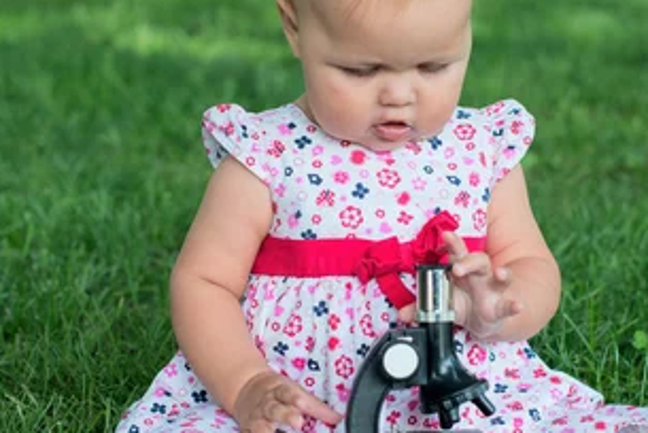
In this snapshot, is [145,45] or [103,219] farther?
[145,45]

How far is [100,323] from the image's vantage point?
106 inches

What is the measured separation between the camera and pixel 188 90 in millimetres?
5034

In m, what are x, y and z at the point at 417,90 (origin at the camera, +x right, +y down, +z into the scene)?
(0.13, -0.17, 1.94)

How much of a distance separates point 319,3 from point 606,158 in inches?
96.6

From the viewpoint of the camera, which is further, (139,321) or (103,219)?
(103,219)

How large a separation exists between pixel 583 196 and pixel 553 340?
1.22 m

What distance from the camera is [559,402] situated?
6.96ft

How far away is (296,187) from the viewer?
2058 mm

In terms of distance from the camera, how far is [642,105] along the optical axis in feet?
16.4

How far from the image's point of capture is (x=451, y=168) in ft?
6.94

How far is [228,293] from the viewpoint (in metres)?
2.05

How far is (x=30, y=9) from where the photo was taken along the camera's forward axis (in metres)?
7.33

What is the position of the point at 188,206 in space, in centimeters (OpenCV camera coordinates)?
(-33, -2, 351)

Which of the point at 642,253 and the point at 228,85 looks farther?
the point at 228,85

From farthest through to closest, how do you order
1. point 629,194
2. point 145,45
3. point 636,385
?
point 145,45
point 629,194
point 636,385

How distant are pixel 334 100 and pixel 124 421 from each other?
1.84 ft

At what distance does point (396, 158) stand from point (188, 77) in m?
3.28

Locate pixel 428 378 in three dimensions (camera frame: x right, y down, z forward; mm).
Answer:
(134, 210, 1832)

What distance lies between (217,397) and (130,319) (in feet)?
2.64

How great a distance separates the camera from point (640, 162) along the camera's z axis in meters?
4.09

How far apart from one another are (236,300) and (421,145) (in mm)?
363

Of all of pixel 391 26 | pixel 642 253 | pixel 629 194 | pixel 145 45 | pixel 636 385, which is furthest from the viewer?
pixel 145 45
